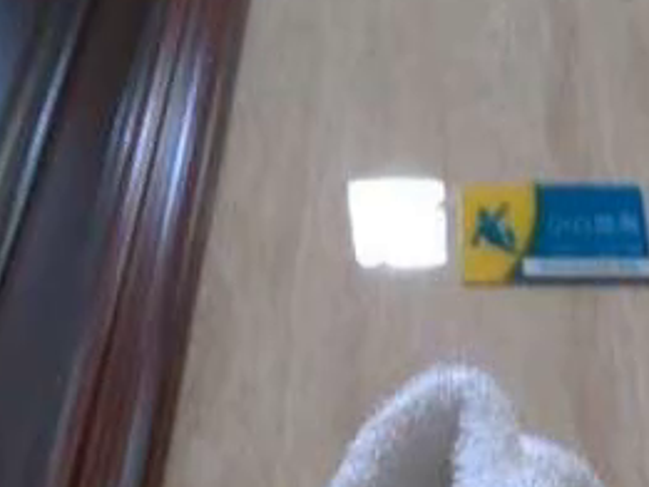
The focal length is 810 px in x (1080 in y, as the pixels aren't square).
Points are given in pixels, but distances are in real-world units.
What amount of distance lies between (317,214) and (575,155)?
0.173 metres

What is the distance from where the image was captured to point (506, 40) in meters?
0.588

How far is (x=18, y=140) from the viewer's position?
2.421 feet

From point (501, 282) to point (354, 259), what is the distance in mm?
91

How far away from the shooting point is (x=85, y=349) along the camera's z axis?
473 millimetres

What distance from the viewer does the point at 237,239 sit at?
52.1cm

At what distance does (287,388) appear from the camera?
0.463 metres

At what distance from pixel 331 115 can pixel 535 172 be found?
0.473 feet

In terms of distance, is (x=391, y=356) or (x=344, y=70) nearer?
(x=391, y=356)

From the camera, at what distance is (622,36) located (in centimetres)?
57.7

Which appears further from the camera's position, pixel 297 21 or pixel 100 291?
pixel 297 21

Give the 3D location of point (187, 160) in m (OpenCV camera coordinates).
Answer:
(-0.084, -0.039, 0.542)

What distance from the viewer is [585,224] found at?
48.9 cm

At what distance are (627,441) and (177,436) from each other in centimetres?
24.1

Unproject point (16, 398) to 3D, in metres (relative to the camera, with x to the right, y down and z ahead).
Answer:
(-0.209, 0.082, 0.604)

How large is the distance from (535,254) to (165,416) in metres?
0.224

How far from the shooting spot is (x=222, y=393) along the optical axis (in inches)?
18.33

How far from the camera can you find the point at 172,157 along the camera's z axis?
21.38 inches

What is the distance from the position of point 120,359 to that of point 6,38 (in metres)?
0.429

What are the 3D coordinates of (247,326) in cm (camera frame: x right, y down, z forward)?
(-4.3, 3.7, 48.8)
